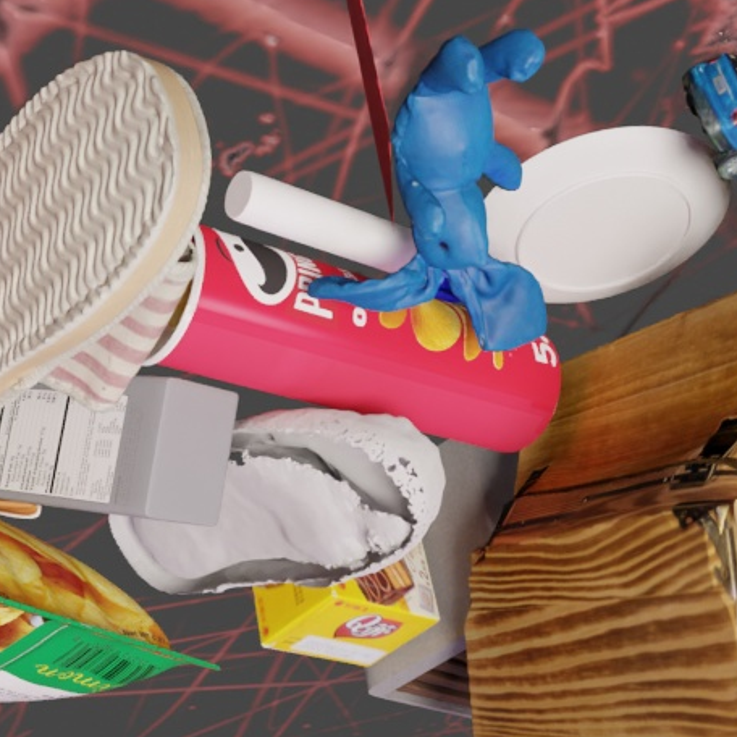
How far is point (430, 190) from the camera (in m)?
0.606
